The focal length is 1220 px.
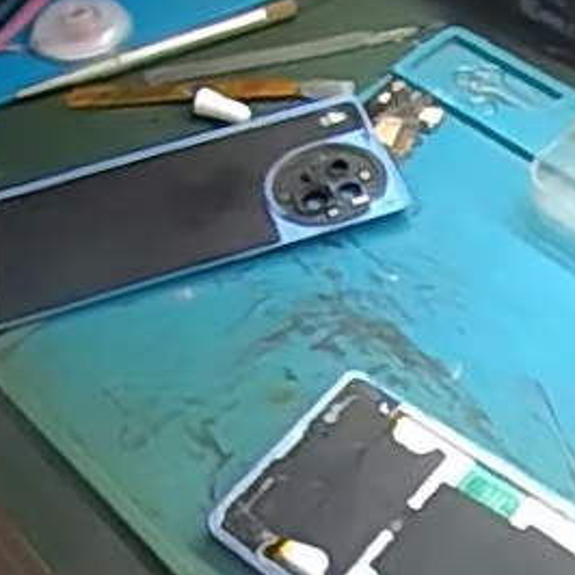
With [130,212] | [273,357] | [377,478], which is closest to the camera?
[377,478]

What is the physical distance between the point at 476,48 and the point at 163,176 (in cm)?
14.4

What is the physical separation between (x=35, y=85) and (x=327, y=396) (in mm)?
212

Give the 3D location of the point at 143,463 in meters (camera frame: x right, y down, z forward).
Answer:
(-0.046, 0.056, 0.398)

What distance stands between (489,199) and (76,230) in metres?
0.158

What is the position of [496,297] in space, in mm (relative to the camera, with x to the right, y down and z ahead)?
(74, 3, 430)

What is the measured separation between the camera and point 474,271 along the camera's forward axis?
437 millimetres

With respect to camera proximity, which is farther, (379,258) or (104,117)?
(104,117)

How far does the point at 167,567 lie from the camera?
372 mm

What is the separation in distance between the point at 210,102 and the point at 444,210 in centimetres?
11.1

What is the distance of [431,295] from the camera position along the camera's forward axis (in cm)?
43.4

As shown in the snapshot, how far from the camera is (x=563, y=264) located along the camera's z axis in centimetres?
43.2

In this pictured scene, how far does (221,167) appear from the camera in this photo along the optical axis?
1.596ft

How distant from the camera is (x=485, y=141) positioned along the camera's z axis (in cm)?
47.8

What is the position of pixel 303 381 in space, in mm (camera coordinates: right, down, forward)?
(6, 32, 414)

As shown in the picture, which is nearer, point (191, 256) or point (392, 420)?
point (392, 420)

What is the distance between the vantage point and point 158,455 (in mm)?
400

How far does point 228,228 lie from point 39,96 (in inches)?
4.76

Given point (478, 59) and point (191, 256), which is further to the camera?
point (478, 59)

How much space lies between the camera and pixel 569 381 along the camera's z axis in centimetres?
40.4

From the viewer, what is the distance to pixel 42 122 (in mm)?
515

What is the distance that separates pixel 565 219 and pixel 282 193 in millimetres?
106

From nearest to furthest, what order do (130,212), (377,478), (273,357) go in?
(377,478) → (273,357) → (130,212)
